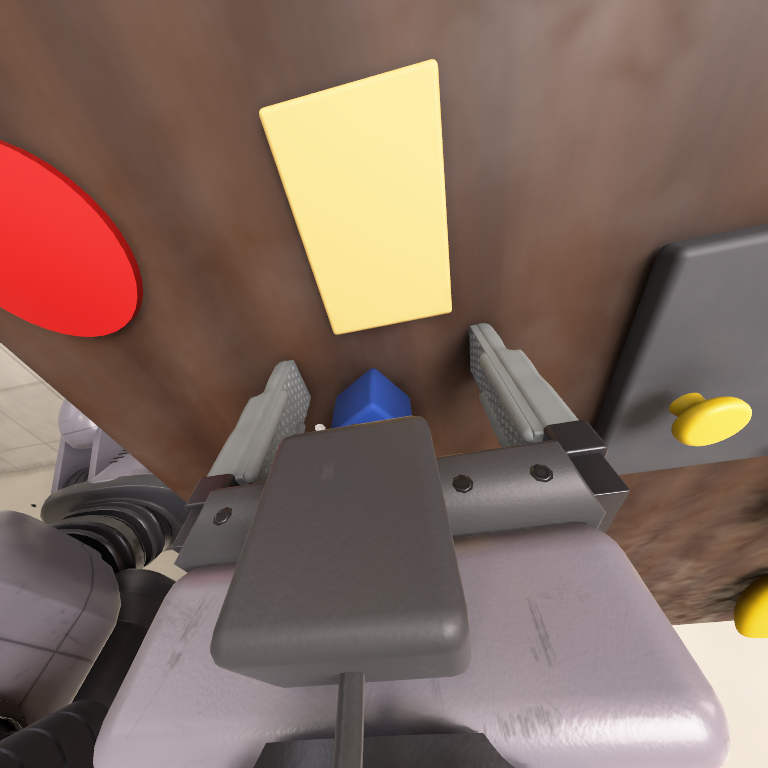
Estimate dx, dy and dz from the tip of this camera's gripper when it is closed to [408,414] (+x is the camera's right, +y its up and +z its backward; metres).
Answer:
(0.014, -0.028, 0.004)

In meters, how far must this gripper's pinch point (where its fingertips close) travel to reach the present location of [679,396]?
0.168

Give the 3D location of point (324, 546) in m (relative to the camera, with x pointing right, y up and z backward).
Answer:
(-0.008, -0.023, -0.039)

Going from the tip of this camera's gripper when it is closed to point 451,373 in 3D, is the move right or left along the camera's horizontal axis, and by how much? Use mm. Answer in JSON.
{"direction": "right", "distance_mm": 39}

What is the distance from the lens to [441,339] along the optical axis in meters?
0.149

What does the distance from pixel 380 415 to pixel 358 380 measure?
0.105ft

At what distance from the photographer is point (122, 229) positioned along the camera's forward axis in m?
0.115

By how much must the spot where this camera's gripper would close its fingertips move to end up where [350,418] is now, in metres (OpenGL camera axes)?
(-0.016, -0.028, 0.019)

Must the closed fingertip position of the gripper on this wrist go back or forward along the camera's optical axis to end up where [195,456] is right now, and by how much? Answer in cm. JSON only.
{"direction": "forward", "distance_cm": 4.4}

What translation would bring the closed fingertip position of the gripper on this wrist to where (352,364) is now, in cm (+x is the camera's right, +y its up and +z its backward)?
(-1.7, 0.0, 0.0)

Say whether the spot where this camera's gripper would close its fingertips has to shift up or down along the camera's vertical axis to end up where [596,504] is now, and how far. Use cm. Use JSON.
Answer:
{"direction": "down", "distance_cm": 3.5}

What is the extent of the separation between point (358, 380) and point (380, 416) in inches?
1.26

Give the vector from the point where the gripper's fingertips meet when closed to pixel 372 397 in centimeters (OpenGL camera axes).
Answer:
(-0.5, -1.8, 2.1)

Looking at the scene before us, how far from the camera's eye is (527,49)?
0.088m

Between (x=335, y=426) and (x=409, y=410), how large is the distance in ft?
0.138

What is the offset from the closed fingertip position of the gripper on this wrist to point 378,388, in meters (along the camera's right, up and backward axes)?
(-0.003, -0.013, 0.013)

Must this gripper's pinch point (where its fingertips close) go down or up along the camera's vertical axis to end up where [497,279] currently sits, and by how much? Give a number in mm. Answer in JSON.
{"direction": "up", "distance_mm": 38}

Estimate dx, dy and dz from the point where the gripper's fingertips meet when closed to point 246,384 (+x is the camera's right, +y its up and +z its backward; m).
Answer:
(-0.080, -0.011, -0.006)

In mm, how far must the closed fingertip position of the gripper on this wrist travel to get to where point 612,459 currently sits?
172

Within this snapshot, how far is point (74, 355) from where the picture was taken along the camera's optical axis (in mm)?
150
